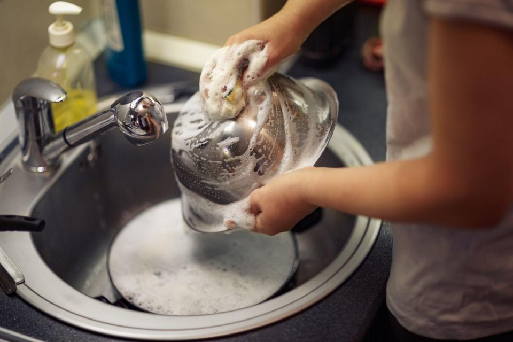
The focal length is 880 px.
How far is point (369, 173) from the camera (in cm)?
87.9
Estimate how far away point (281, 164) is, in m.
1.05
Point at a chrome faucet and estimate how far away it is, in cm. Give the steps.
Location: (52, 144)
Endpoints: (18, 125), (166, 118)
Size in pixels = √((166 − 18)² + (125 − 118)²) = 148 px
Real size ≈ 19.0 cm
Depth = focal length × real size ÷ size in pixels = 880 × 19.0 ÷ 148 = 113.0 cm
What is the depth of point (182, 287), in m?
1.21
